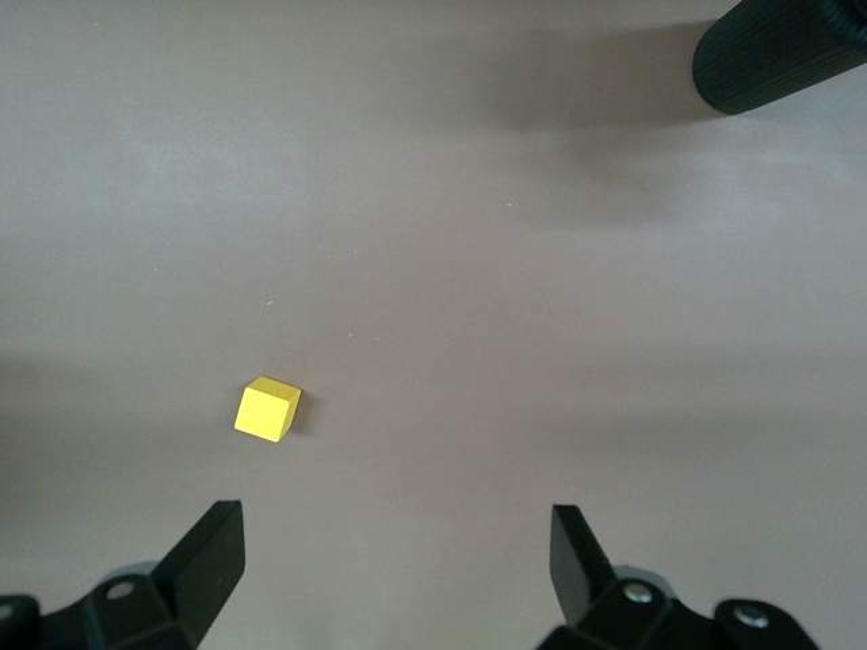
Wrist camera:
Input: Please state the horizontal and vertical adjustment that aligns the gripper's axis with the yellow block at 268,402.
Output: 16.3 centimetres left, 6.5 centimetres down
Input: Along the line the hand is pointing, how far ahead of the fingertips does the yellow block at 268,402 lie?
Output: 38.5 centimetres
